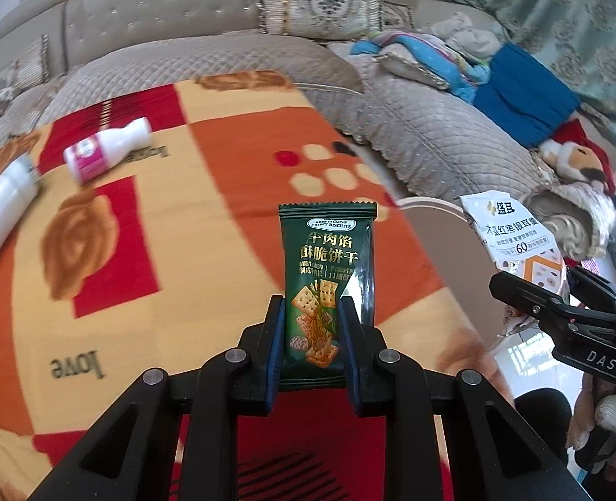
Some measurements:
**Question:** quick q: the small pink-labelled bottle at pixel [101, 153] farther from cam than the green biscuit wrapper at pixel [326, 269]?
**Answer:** Yes

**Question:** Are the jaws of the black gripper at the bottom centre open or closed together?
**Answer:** The jaws are open, with a gap between them.

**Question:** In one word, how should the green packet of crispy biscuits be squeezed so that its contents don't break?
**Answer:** Gently

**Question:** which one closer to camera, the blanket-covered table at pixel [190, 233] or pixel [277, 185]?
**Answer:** blanket-covered table at pixel [190, 233]

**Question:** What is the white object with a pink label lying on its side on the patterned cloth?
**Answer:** A small plastic bottle

